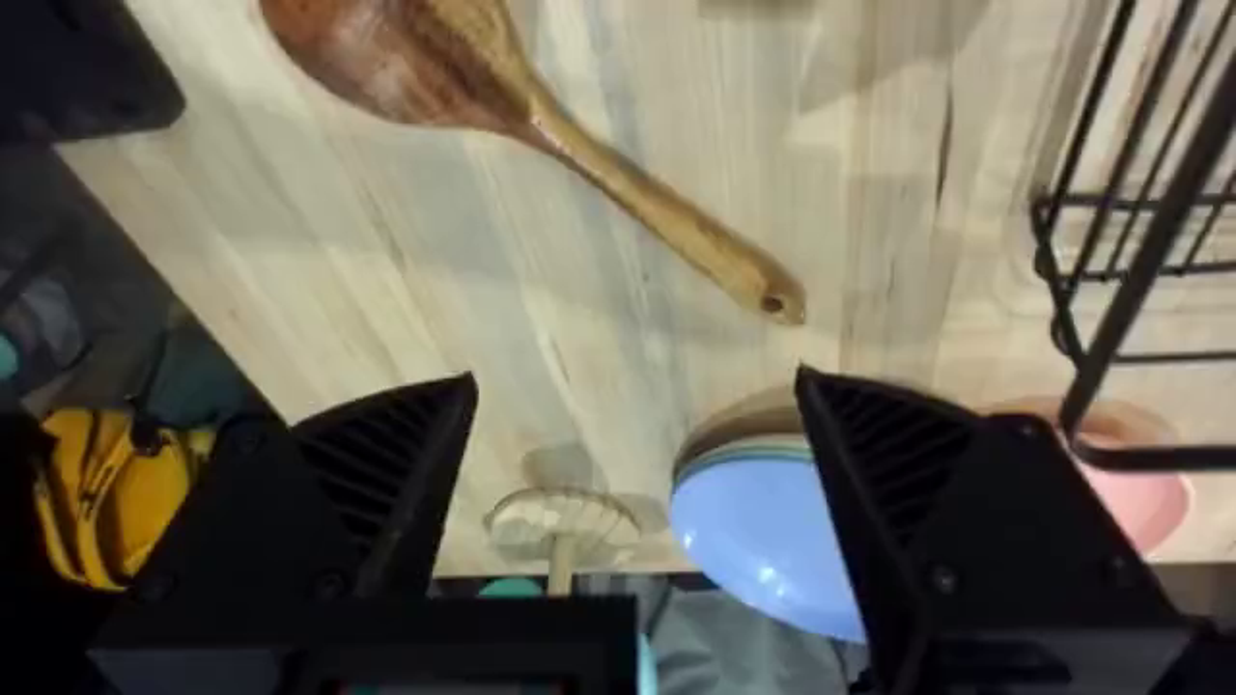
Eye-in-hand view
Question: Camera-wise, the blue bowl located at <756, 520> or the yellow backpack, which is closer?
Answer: The blue bowl.

